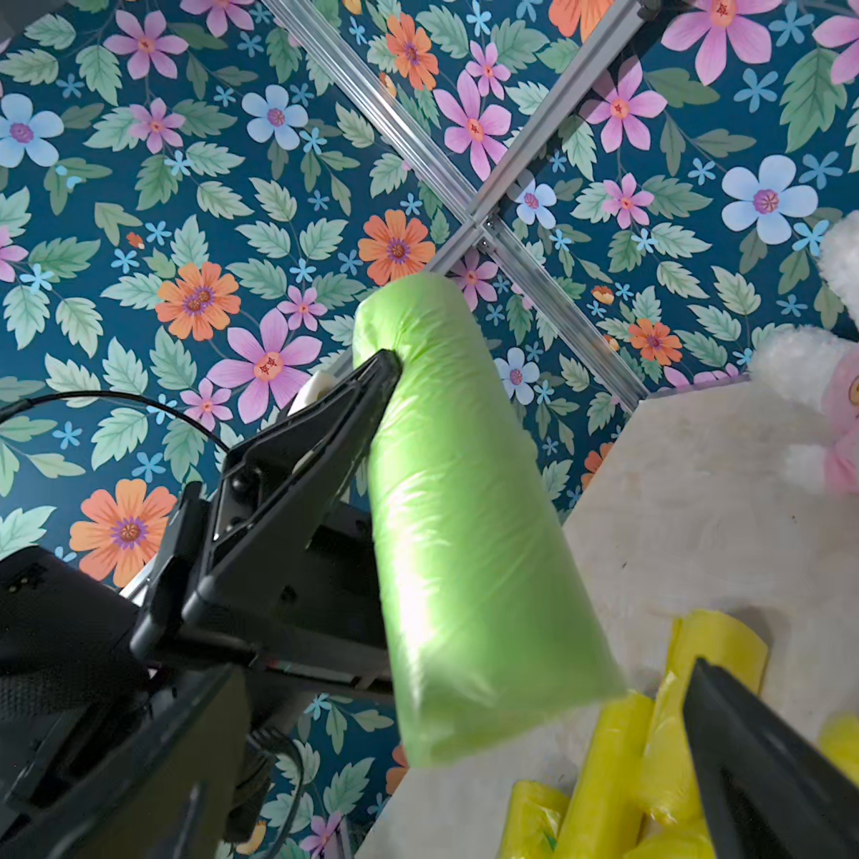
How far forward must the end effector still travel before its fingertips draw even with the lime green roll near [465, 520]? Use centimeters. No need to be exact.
3 centimeters
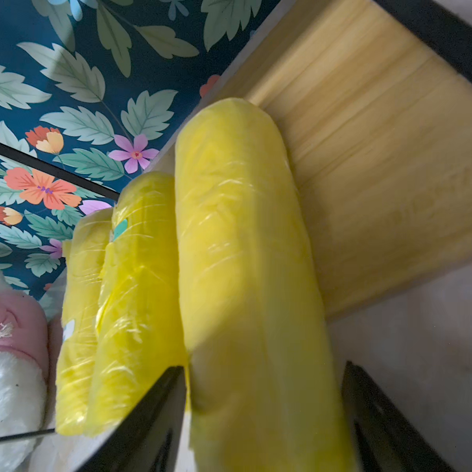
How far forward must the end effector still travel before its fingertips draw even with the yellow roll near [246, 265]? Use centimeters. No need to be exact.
2 centimeters
